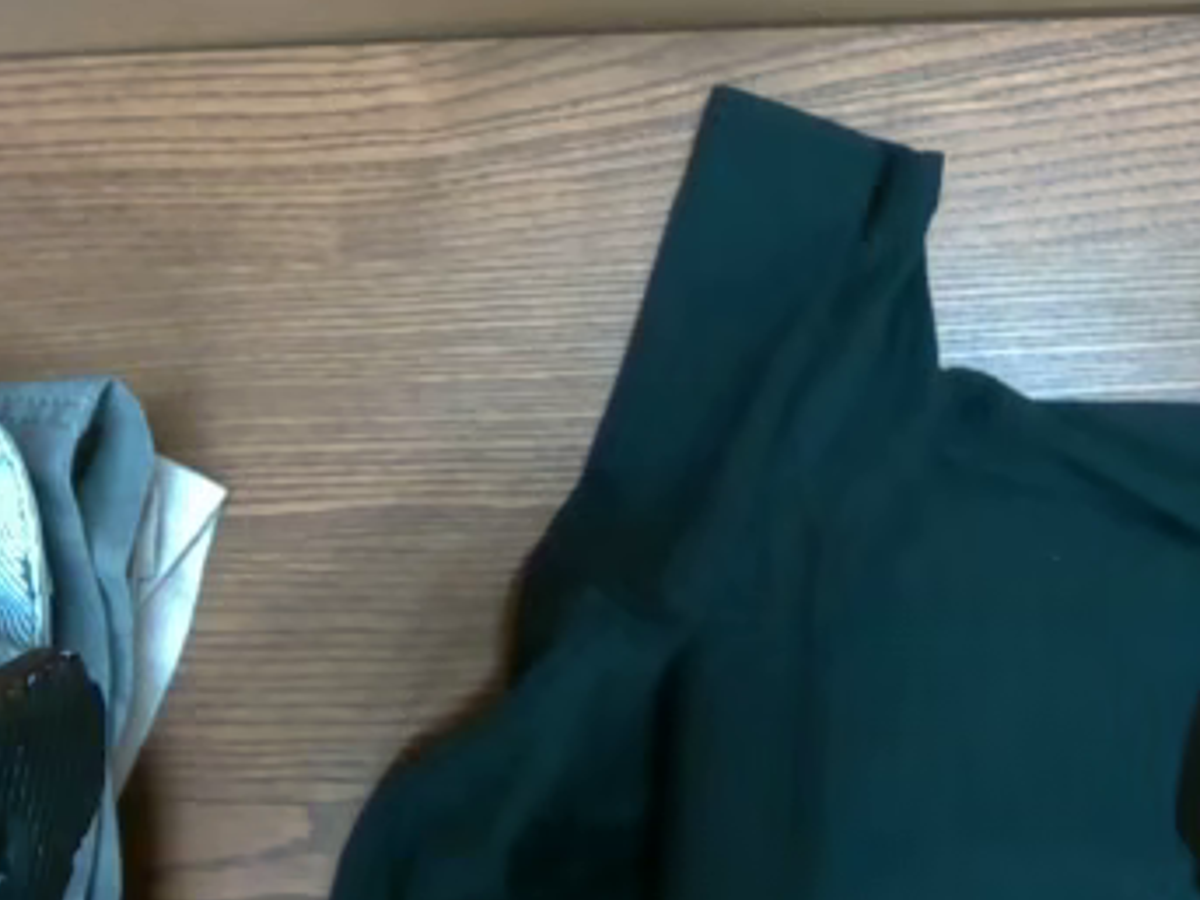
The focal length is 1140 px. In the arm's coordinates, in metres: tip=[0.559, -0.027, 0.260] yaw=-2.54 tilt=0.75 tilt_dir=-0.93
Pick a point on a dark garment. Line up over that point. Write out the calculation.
Dark garment: at (897, 586)
Where the gripper would land: (671, 674)
Error right in the image ~ 0.069 m
Error up in the image ~ 0.026 m
Image right, in the arm's axes = (cos(yaw), sin(yaw)) = (cos(-2.54), sin(-2.54)) = (-0.824, -0.566)
Image up, in the arm's axes = (-sin(yaw), cos(yaw)) = (0.566, -0.824)
Move = error right * image right + error up * image up = 0.069 * (-0.824, -0.566) + 0.026 * (0.566, -0.824) = (-0.042, -0.060) m
Target = tip + move = (0.559, -0.027) + (-0.042, -0.060) = (0.517, -0.087) m
Distance to move = sqrt((-0.042)**2 + (-0.060)**2) = 0.073 m
Lined up before moving (within 0.02 m)? 0.073 >= 0.02, so no
